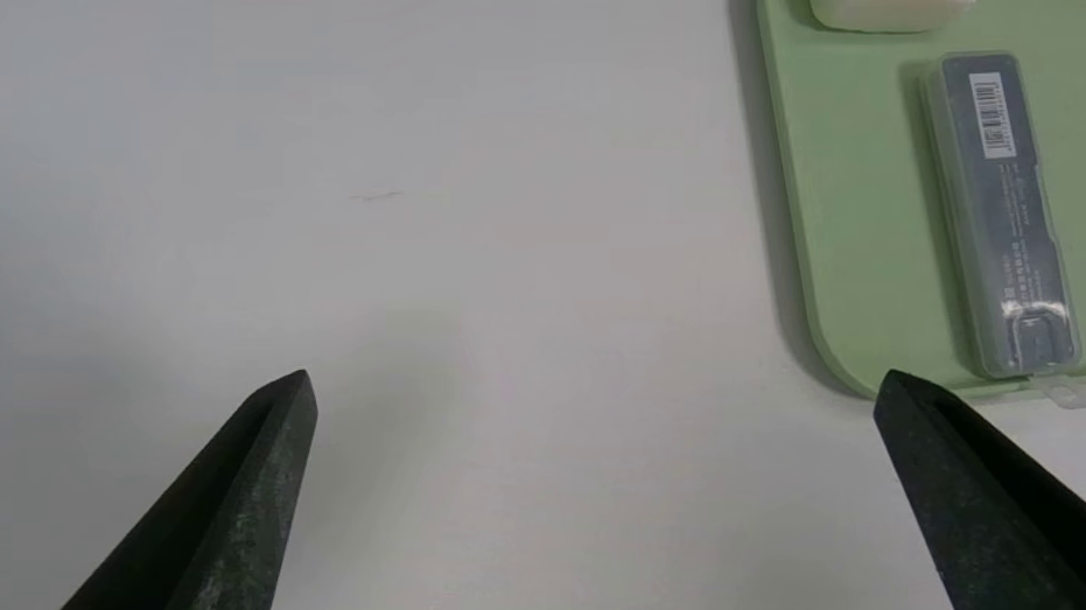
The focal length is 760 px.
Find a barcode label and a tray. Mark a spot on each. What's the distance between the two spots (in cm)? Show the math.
Barcode label: pixel (994, 118), depth ≈ 28.6 cm
Tray: pixel (880, 281), depth ≈ 28.7 cm
Gap across the image ≈ 7.7 cm
Depth gap = 28.7 − 28.6 = 0.1 cm
Straight-line distance = √(gap across the image² + depth gap²) = √(7.7² + 0.1²) = 7.7 cm
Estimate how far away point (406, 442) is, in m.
0.259
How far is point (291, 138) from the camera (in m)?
0.267
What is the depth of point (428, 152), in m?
0.273
